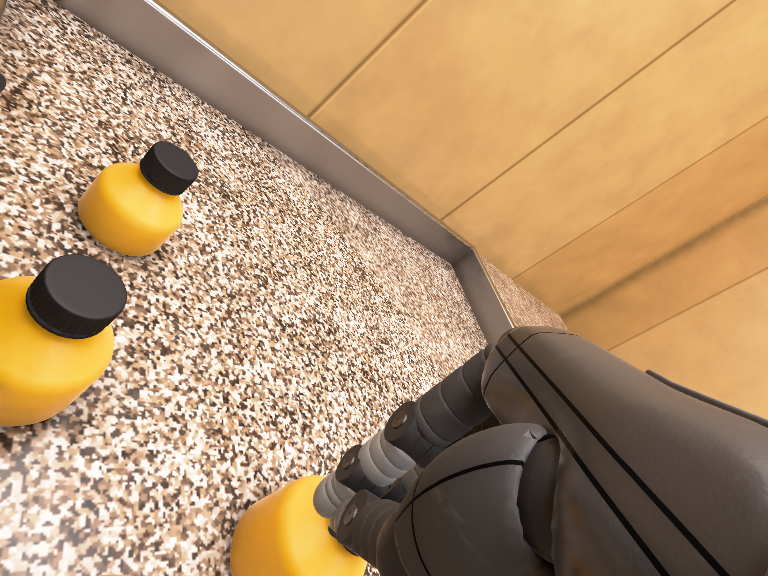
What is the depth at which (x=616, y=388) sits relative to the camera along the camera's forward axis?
0.241 ft

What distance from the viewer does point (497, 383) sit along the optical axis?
0.326ft

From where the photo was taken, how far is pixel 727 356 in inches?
58.14

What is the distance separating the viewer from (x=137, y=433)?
10.73 inches

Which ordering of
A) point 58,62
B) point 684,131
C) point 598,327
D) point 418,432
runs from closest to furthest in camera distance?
point 418,432 < point 58,62 < point 684,131 < point 598,327

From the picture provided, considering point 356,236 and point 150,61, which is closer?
point 150,61

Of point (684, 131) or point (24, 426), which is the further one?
point (684, 131)

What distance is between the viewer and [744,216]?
5.123 ft

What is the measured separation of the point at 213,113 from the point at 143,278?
0.960 ft

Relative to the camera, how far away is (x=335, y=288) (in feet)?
1.789

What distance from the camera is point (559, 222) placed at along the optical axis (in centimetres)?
131.7

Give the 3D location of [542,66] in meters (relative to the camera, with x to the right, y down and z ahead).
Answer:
(0.297, -0.415, 0.885)

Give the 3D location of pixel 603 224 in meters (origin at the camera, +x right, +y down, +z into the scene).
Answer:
(0.646, -0.187, 1.390)

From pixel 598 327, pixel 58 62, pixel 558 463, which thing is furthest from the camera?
pixel 598 327

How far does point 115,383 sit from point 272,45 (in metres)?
0.611

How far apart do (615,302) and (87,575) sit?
180.6cm

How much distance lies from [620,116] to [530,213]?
11.94 inches

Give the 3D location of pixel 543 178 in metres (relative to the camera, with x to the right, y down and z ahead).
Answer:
(0.387, -0.266, 1.146)

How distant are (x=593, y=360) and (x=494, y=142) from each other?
0.994 meters

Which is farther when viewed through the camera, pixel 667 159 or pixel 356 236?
pixel 667 159

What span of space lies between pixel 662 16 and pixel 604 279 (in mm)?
981

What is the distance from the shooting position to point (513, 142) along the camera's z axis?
1021 mm

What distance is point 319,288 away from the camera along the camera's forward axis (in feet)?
1.699
